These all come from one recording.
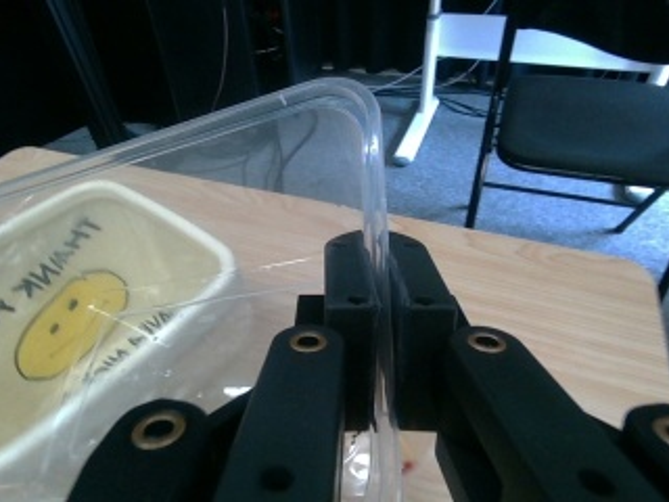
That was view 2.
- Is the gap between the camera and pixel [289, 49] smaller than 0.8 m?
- no
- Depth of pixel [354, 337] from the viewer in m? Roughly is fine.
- 0.08 m
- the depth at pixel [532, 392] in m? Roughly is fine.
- 0.06 m
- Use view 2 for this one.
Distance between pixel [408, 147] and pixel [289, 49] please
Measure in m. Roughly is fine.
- 0.53 m
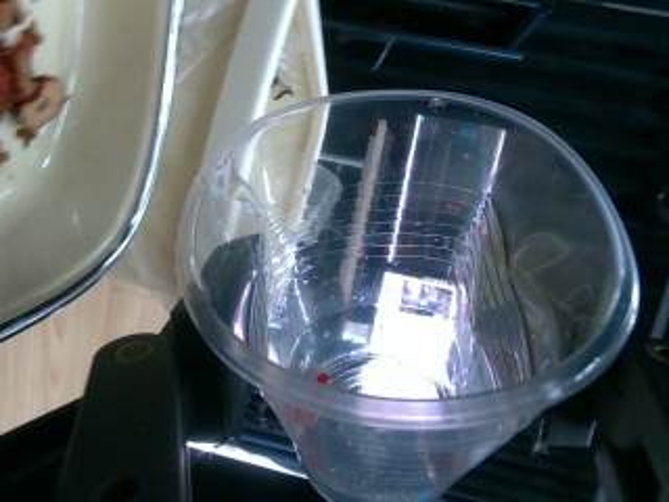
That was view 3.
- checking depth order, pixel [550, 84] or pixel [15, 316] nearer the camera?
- pixel [15, 316]
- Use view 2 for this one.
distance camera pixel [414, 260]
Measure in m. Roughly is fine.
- 0.09 m
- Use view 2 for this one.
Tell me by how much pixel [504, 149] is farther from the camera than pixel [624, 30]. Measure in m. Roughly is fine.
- 0.21 m
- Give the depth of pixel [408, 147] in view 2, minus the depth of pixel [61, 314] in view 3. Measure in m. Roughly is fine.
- 1.30 m
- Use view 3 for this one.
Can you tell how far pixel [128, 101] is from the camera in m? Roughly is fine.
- 0.13 m
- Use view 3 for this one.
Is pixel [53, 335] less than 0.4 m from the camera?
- yes
